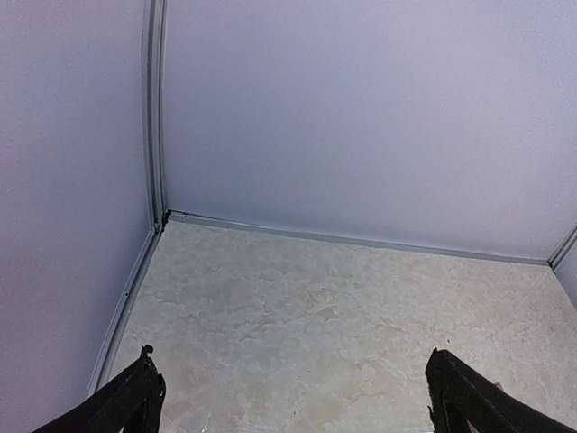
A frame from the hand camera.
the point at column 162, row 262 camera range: 557 mm
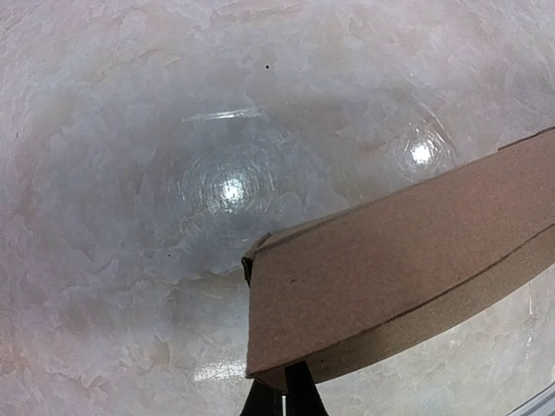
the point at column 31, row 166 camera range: 190 mm
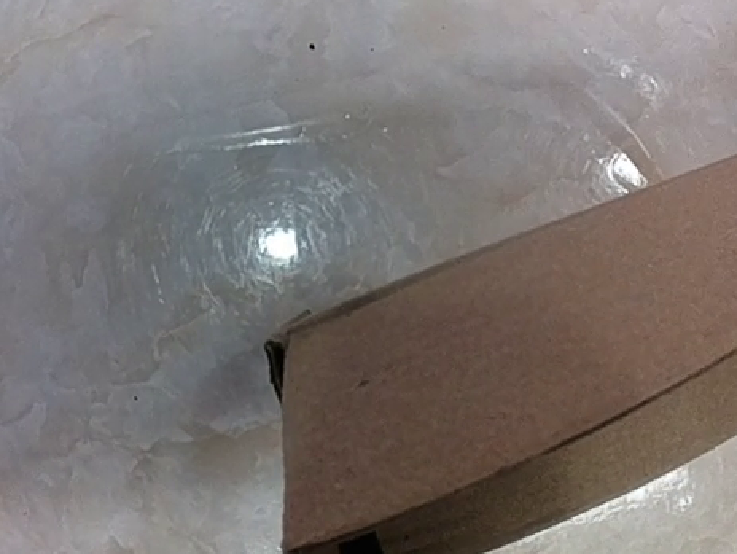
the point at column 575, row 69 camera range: 202 mm
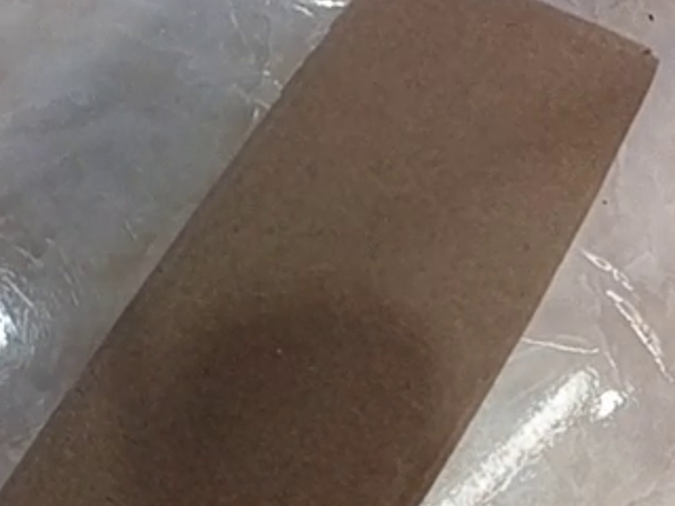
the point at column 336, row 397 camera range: 106 mm
